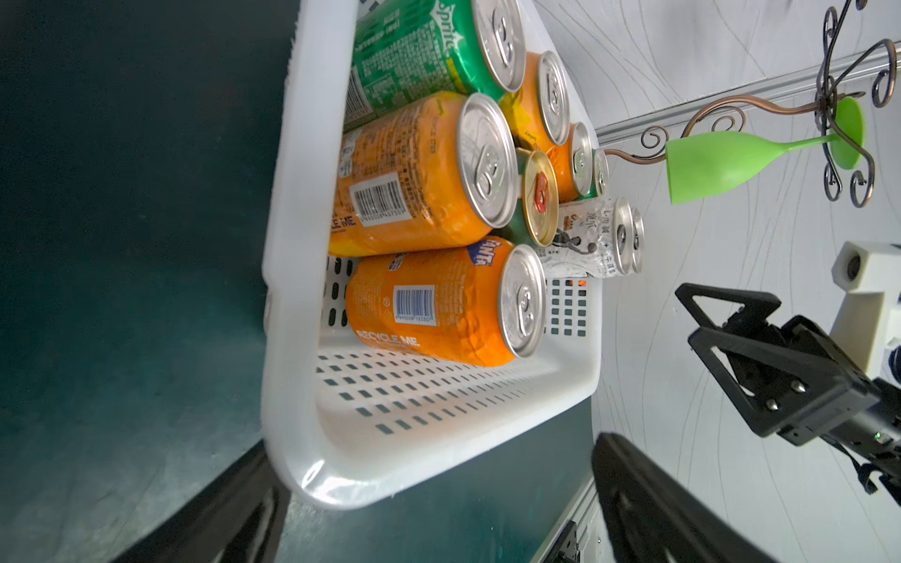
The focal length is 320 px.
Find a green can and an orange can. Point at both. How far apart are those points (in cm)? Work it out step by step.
Green can: at (414, 43), depth ≈ 14.1 cm
Orange can: at (428, 308), depth ≈ 15.6 cm
Offset in the image plane ≈ 11.2 cm
Depth offset = 15.6 − 14.1 = 1.5 cm
Total distance = √(offset in the image plane² + depth offset²) = √(11.2² + 1.5²) = 11.3 cm
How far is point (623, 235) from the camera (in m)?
0.23
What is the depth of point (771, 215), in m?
0.60
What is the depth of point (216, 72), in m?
0.16
